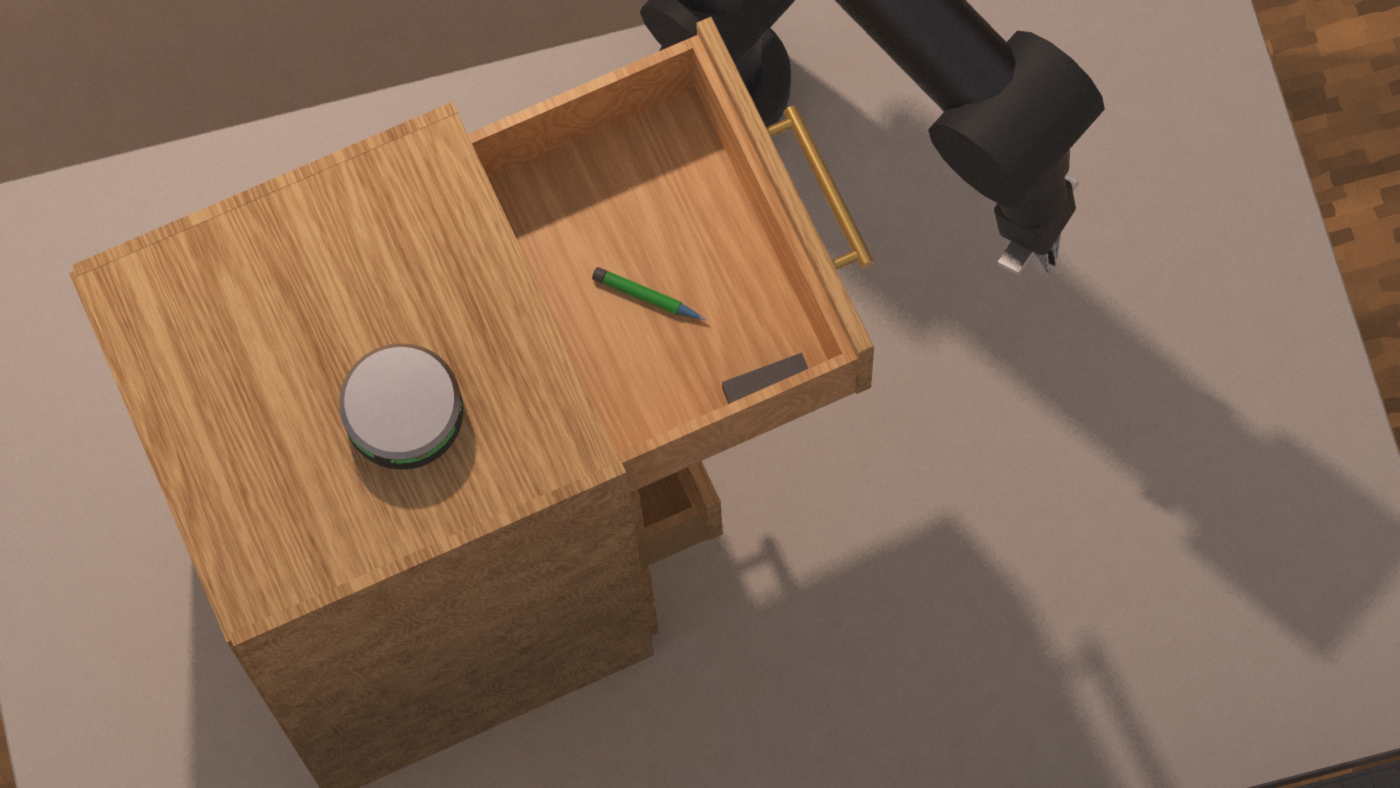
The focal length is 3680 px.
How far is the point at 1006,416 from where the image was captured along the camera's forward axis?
10.495 ft

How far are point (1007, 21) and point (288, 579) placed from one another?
1.03 m

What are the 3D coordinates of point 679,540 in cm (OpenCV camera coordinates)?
(-1.6, 11.5, 289.4)

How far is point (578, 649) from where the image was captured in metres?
3.01

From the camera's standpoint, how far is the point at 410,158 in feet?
8.74

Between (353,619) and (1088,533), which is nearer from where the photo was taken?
(353,619)

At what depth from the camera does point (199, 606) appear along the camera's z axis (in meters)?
3.17

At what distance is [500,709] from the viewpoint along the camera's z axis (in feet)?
10.11

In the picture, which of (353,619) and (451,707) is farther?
(451,707)

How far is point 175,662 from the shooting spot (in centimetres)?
315.1

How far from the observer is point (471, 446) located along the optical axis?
2600mm

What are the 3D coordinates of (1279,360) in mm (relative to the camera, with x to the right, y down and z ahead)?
(505, -29, 3208)

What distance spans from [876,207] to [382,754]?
2.165ft

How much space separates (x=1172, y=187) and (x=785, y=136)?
1.134ft

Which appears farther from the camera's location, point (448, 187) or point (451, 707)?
point (451, 707)

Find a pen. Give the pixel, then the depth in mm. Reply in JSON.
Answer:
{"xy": [643, 293], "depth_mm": 2736}

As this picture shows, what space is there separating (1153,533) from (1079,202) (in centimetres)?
30.8

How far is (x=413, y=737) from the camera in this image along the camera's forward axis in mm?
3037
